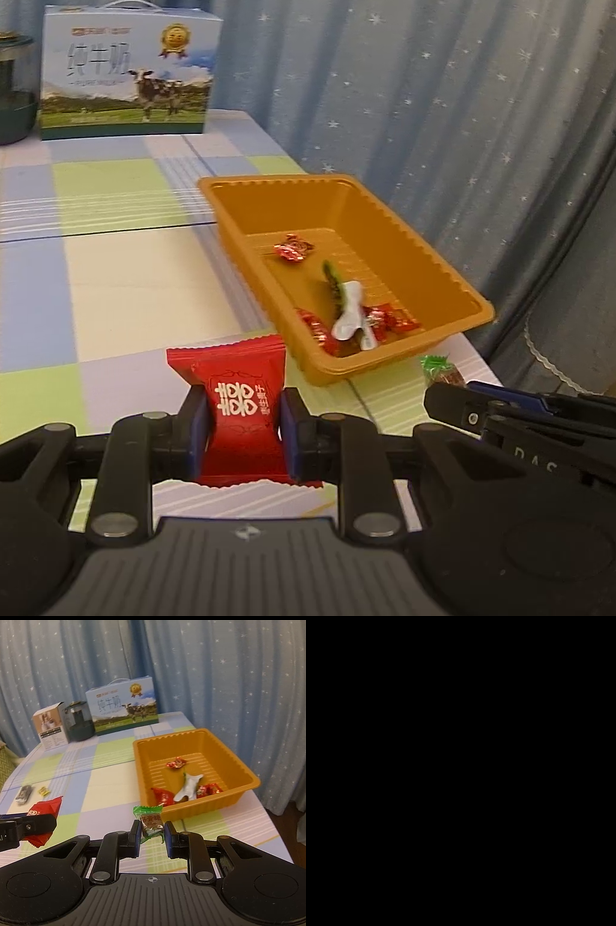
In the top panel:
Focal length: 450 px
Kindly provide the distance between the blue starred curtain near (438,58) and the red packet near (243,416). 1.063 metres
Can you tell how far the tablecloth near (114,274) is from the camera? 0.409 metres
Need depth of the milk carton near (130,76) from the camera. 0.579 metres
Find the depth of the blue starred curtain near (438,58). 0.929 metres
